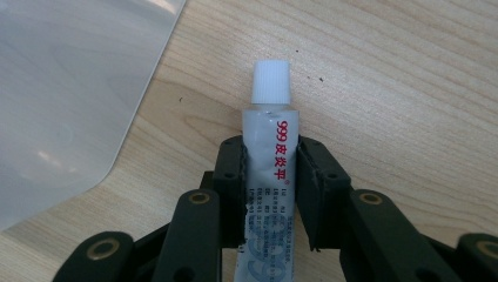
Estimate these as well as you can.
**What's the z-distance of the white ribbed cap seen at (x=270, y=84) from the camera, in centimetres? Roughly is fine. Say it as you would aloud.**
Eight centimetres.

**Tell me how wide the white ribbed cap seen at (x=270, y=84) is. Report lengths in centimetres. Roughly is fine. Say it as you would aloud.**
One centimetre.

